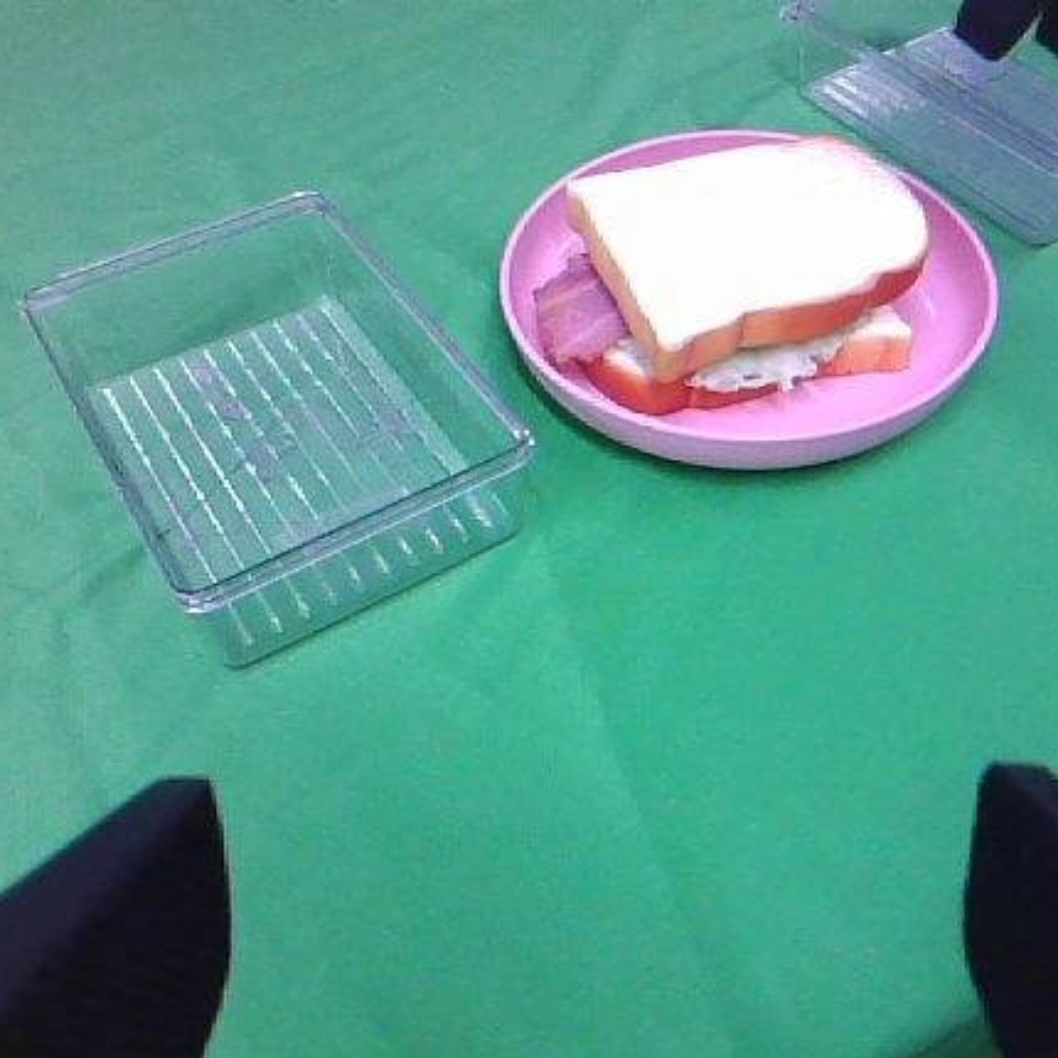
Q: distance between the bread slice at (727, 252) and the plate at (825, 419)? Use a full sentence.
The vector from the bread slice at (727, 252) to the plate at (825, 419) has a length of 79mm.
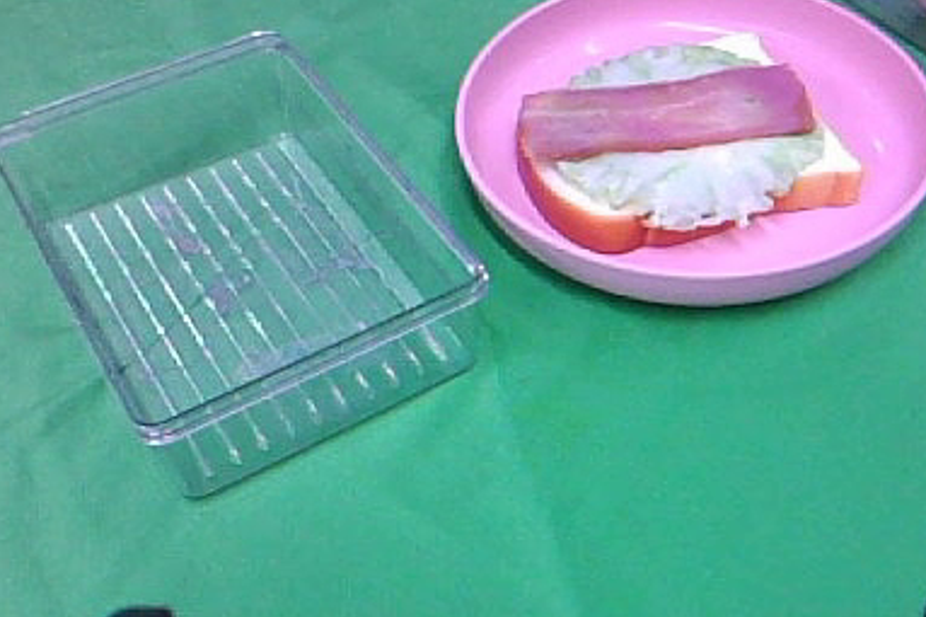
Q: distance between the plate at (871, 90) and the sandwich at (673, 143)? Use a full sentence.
The vector from the plate at (871, 90) to the sandwich at (673, 143) has a length of 108mm.
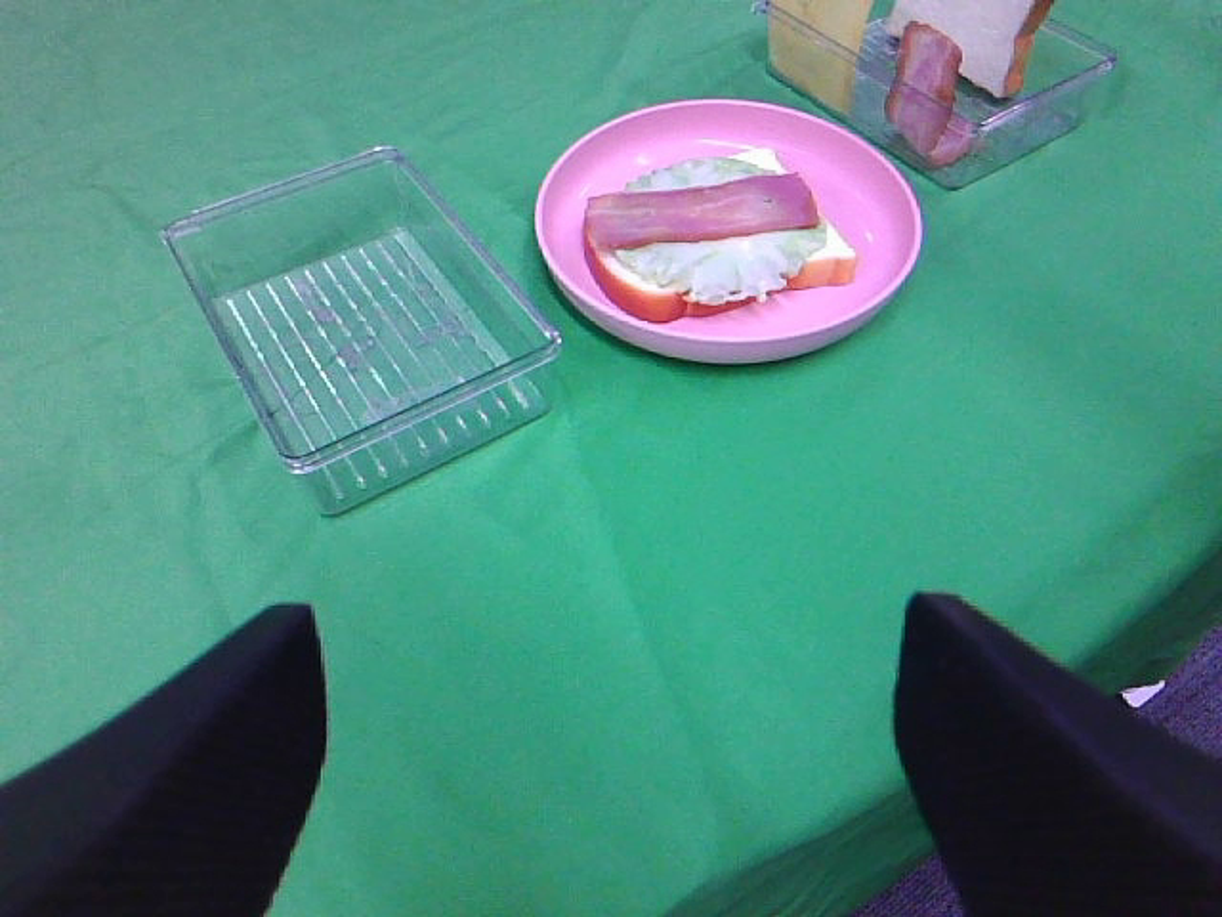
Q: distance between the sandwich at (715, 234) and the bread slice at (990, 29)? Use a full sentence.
The vector from the sandwich at (715, 234) to the bread slice at (990, 29) has a length of 269mm.
